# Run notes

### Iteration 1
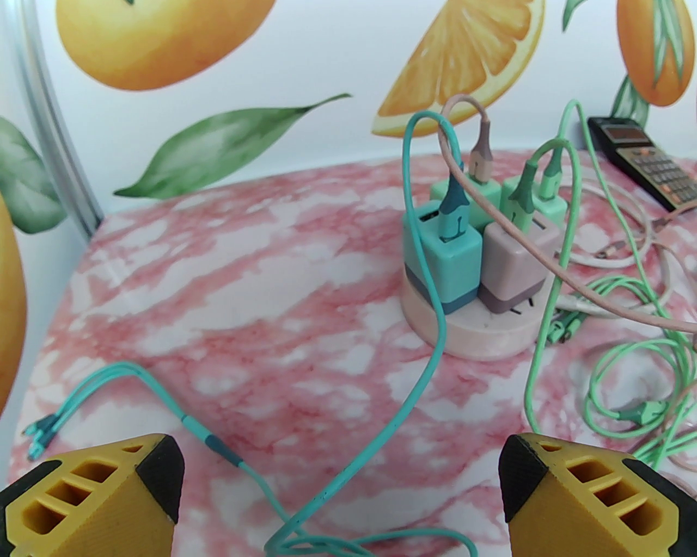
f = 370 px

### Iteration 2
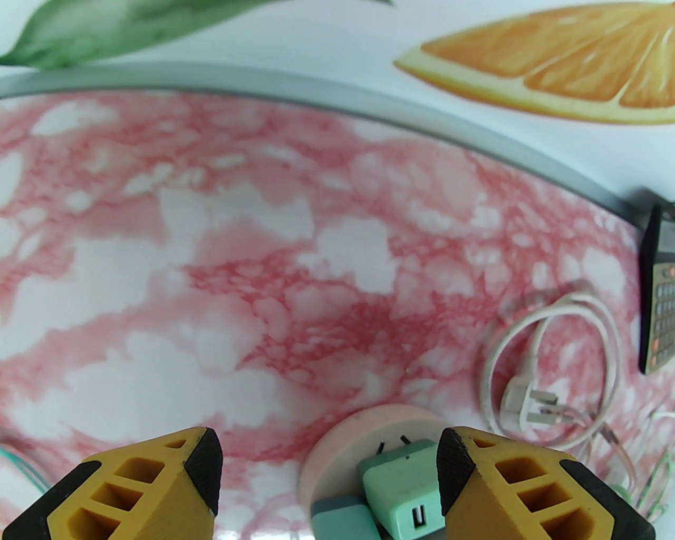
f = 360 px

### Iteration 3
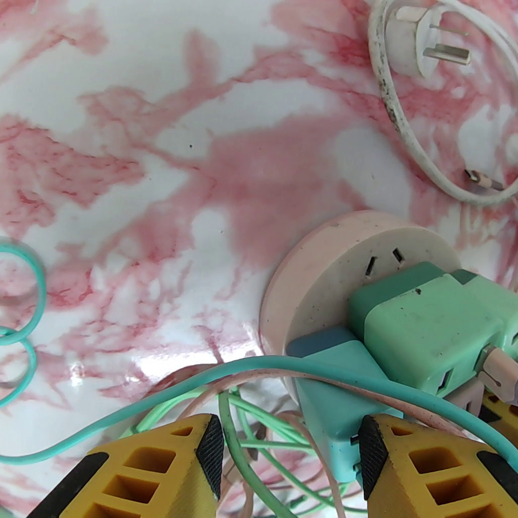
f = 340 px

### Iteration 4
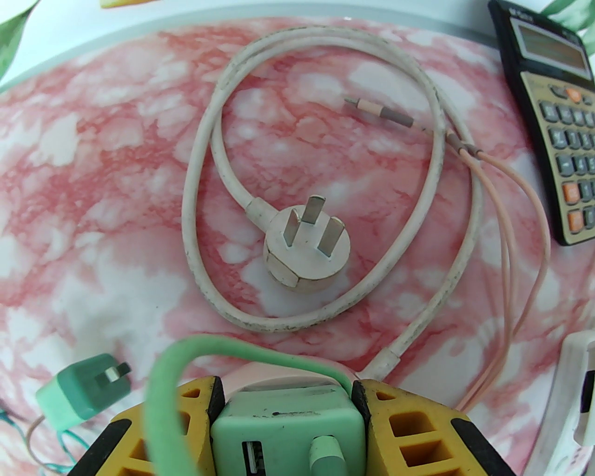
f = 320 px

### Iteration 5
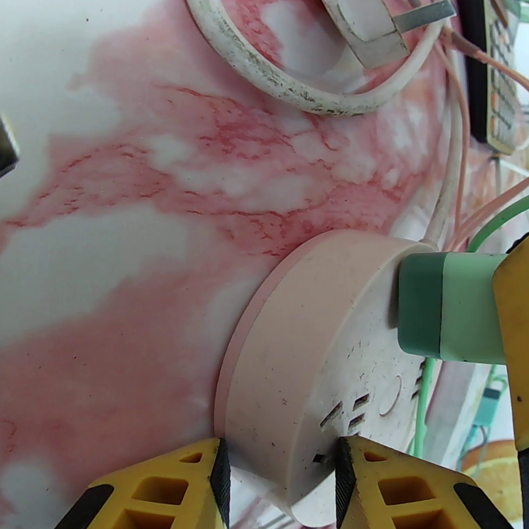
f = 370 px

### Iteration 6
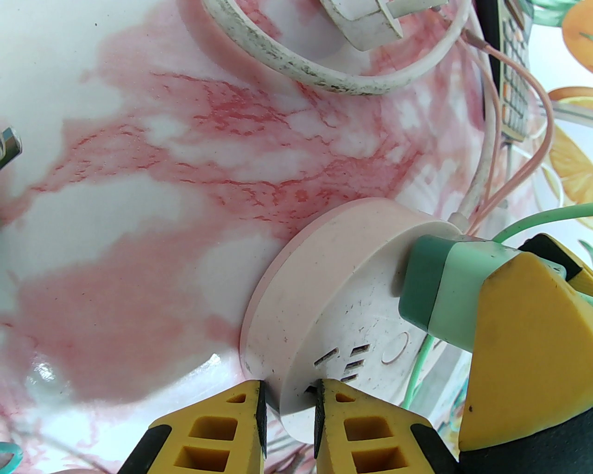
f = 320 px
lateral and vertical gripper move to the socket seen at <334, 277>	18 mm to the right / 35 mm up
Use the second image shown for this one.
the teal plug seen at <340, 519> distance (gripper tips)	65 mm
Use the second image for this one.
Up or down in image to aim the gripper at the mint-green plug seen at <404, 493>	down
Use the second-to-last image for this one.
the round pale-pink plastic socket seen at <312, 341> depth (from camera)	80 mm
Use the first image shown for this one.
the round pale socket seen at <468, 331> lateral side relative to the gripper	right
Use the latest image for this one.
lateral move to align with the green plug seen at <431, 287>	48 mm to the right
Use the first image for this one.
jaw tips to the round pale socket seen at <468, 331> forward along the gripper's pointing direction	90 mm
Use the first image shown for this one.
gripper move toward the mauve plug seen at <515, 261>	91 mm to the right / 19 mm up / 79 mm forward
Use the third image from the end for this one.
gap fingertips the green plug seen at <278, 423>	32 mm
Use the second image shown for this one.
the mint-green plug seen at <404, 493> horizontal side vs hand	right
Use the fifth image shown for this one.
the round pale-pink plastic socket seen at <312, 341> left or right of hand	right
